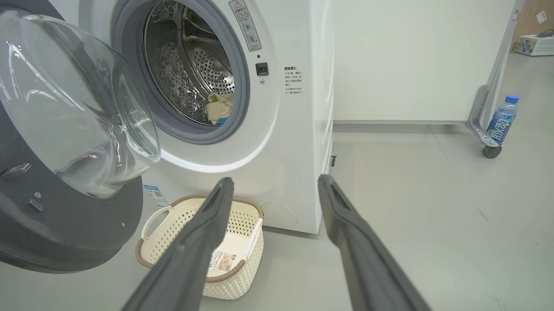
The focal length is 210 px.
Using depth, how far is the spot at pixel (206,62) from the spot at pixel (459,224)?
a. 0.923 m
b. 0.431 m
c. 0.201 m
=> a. 0.923 m
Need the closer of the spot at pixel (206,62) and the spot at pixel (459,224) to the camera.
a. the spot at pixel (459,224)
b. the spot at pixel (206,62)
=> a. the spot at pixel (459,224)
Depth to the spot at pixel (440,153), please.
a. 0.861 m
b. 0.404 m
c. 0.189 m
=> a. 0.861 m
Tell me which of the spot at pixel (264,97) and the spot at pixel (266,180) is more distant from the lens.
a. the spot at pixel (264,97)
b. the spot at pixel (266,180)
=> b. the spot at pixel (266,180)
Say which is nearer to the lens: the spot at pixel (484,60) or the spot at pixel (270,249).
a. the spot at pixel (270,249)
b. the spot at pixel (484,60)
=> a. the spot at pixel (270,249)
